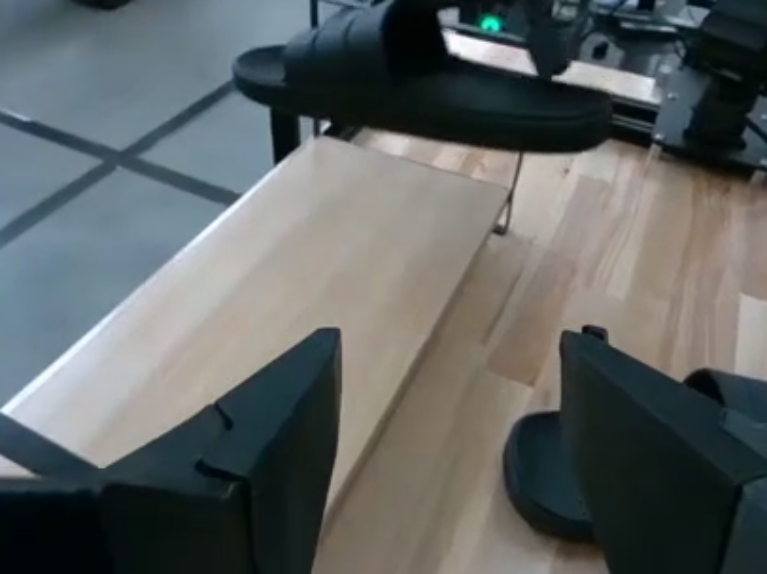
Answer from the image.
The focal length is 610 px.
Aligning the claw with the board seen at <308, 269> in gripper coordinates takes 8.5 cm left and 11.5 cm down.
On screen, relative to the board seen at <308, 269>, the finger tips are lower.
